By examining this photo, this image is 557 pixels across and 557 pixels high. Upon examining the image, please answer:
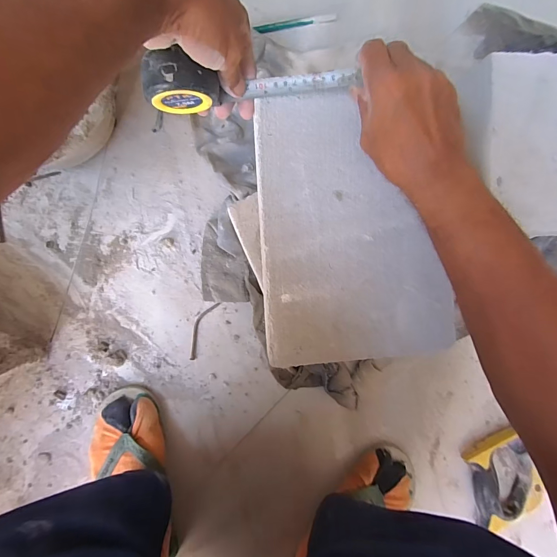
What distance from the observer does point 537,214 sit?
0.388m

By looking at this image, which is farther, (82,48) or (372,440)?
(372,440)

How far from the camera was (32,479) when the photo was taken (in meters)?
0.488

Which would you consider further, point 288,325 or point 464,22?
point 464,22

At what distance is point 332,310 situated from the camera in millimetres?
364

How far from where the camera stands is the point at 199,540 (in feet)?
1.671

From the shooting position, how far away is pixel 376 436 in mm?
531

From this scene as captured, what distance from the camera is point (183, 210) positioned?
49.8 centimetres

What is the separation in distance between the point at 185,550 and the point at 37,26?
0.627 m

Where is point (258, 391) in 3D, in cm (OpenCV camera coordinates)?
(-3.1, 16.8, 51.7)

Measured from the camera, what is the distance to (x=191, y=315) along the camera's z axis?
0.505 metres

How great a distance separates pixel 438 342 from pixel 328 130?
25.2 cm

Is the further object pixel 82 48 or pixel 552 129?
pixel 552 129

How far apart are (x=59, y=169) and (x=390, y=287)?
0.485 meters

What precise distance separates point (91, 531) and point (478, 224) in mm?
381

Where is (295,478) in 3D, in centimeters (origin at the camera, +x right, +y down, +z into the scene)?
(2.4, 30.0, 53.1)

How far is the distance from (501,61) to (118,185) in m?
0.500

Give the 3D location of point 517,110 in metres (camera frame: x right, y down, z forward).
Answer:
(0.257, -0.182, 0.373)

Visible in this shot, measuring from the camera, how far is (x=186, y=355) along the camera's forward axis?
508mm

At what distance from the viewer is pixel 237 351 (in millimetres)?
511

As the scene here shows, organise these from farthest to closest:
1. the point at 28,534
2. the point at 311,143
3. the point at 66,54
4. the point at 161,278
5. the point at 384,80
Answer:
the point at 161,278 > the point at 311,143 > the point at 384,80 > the point at 28,534 > the point at 66,54

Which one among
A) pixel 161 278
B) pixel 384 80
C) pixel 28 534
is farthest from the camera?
pixel 161 278

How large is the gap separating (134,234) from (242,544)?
1.576 ft
